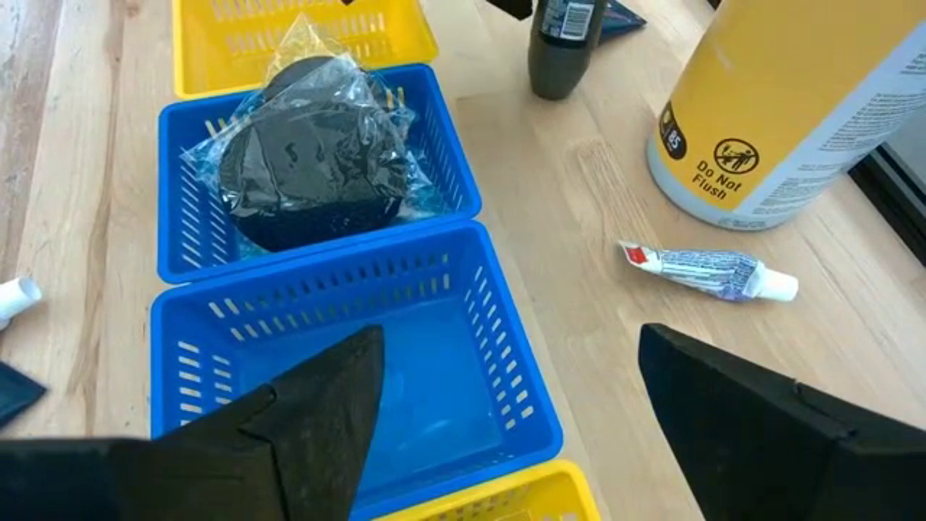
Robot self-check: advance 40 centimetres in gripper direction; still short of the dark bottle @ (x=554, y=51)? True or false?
False
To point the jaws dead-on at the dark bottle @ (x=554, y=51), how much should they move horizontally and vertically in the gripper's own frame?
Right by 4.9 centimetres / up by 7.9 centimetres
